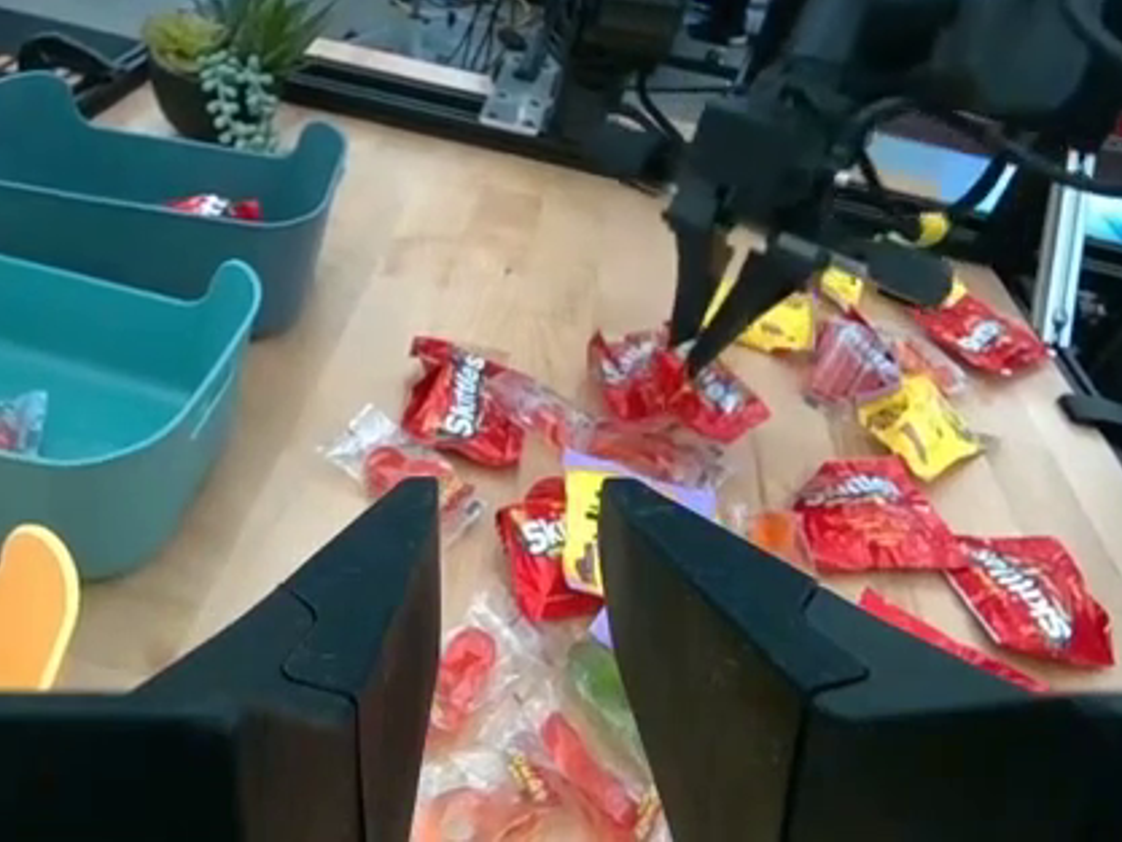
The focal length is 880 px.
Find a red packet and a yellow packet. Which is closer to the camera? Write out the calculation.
Red packet: pixel (1034, 609), depth ≈ 38.9 cm
Yellow packet: pixel (910, 421), depth ≈ 49.1 cm
Depths: 38.9 < 49.1
Closer to the camera: red packet
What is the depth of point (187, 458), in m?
0.33
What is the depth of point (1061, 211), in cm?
66.3
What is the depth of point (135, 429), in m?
0.40
